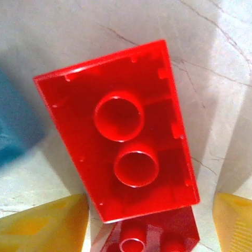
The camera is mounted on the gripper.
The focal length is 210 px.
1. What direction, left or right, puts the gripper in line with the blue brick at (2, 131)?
Going by the photo, left.
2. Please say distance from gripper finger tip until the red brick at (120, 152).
Close to 4.4 cm.
